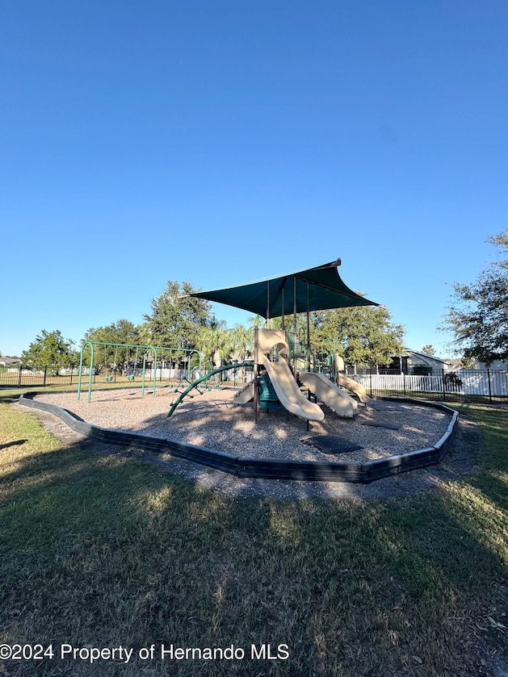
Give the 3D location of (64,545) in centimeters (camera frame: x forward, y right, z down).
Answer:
(255, -159, 173)

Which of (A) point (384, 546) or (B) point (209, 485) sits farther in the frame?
(B) point (209, 485)

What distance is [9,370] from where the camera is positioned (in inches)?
1728

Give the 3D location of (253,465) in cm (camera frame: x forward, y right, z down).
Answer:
(417, -1, 174)

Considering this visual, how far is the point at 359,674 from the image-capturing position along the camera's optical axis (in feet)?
5.04

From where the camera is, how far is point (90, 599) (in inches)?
78.3

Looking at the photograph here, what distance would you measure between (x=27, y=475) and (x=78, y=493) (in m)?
1.19

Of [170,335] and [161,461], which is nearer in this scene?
[161,461]

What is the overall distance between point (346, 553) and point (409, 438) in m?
4.50

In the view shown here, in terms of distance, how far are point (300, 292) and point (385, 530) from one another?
26.4ft

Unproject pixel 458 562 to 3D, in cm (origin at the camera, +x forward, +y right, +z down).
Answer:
(243, 163, 178)

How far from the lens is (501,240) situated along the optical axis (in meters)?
15.5

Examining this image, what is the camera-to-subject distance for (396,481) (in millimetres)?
4128

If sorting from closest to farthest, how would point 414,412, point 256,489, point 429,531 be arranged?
1. point 429,531
2. point 256,489
3. point 414,412

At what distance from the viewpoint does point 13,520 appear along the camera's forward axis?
2.94 metres

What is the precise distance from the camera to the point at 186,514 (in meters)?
3.09

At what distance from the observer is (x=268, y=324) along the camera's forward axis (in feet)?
31.3

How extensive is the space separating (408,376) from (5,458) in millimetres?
24567

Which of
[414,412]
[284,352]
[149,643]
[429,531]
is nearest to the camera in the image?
[149,643]

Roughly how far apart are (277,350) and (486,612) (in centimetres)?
676

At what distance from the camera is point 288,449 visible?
539 centimetres

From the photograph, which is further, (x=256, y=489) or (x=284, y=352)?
(x=284, y=352)

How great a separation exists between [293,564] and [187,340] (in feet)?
117
